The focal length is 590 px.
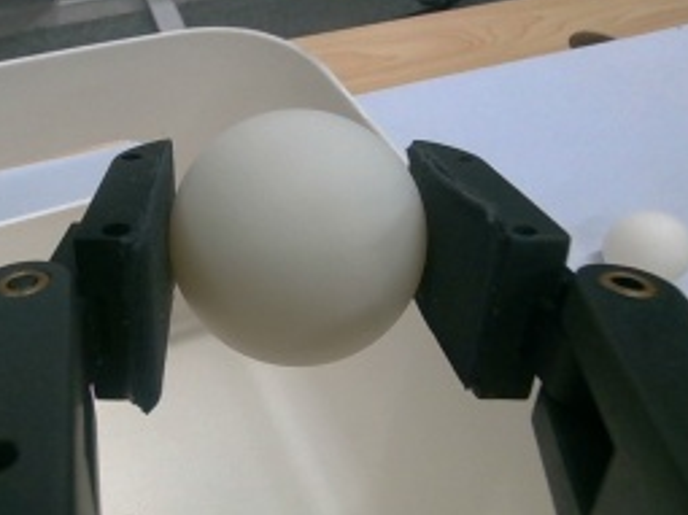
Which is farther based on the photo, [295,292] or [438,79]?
[438,79]

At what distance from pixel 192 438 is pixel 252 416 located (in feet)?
0.090

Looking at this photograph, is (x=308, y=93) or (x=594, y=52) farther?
(x=594, y=52)

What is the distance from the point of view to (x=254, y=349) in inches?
4.07

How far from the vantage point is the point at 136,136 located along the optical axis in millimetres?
189

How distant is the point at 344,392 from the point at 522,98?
27.8 centimetres

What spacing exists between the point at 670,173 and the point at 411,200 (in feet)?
1.166

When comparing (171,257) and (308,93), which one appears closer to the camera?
(171,257)

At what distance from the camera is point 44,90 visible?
161 mm

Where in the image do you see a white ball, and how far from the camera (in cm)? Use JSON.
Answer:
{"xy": [298, 235], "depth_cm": 9.7}

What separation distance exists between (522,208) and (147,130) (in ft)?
0.459

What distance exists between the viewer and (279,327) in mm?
99

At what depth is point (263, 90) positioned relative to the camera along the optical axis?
0.614 ft

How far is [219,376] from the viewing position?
0.866 feet

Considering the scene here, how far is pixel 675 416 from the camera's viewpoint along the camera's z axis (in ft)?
0.205

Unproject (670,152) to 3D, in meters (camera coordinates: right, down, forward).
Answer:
(0.211, -0.070, 0.417)

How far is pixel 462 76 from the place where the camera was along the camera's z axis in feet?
1.424

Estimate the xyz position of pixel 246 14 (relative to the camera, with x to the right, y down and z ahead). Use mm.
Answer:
(-279, -695, 1631)
